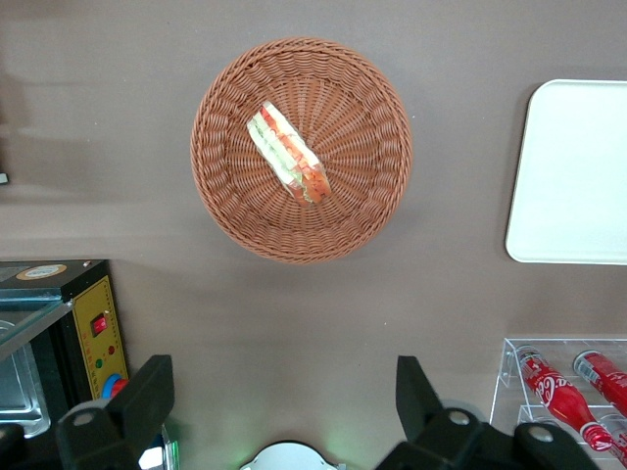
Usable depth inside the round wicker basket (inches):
1.9
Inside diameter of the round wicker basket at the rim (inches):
10.8
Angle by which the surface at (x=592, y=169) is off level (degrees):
1
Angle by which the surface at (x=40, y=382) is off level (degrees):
6
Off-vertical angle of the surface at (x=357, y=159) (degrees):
89
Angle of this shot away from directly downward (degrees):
16
